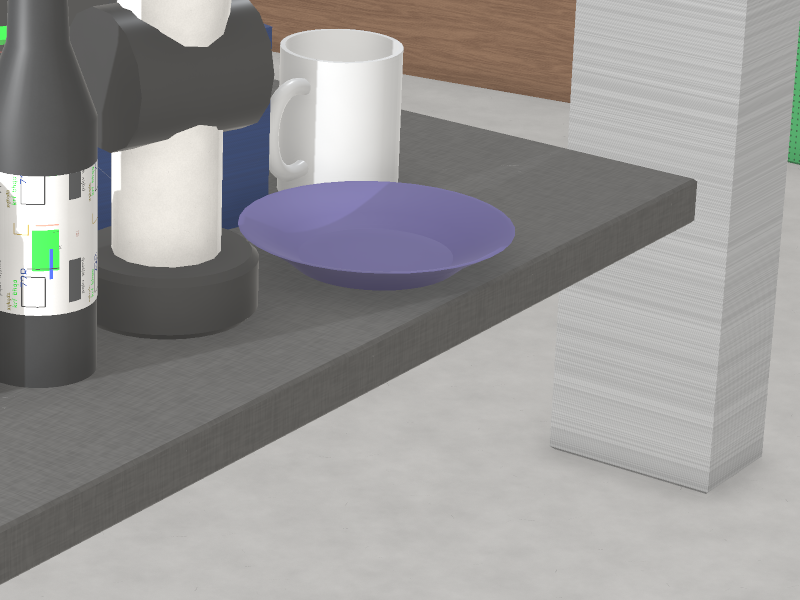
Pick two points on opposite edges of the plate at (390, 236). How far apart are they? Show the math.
True size ≈ 15.5 cm
Opposite edges: (245, 236), (514, 236)
Size in pixels = 514 - 245 = 269 px
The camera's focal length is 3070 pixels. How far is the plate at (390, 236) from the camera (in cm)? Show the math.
Distance from the camera = focal length * true size / size in pixels = 3070 * 15.5 / 269 = 176.9 cm
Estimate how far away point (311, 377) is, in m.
1.62
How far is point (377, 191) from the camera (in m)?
1.84
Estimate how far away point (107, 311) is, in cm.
165.3
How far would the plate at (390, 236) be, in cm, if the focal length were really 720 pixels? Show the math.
Distance from the camera = focal length * true size / size in pixels = 720 * 15.5 / 269 = 41.5 cm
